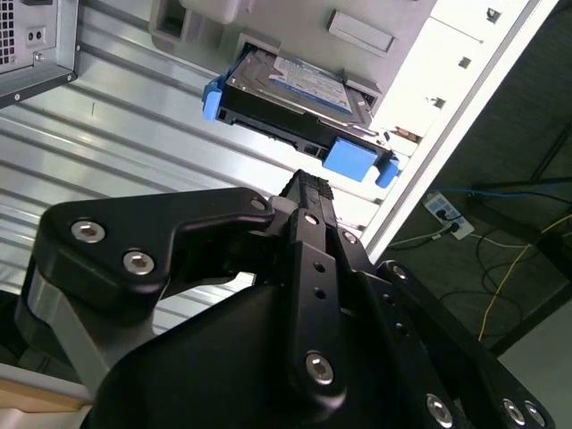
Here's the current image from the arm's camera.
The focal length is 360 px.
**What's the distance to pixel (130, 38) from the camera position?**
I'd estimate 0.321 m.

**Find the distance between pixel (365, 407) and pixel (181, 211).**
That's roughly 0.063 m.

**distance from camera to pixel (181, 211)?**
That's 0.094 m.

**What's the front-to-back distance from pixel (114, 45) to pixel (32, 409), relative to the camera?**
Around 0.581 m, I think.

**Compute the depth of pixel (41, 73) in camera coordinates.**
About 0.297 m from the camera.

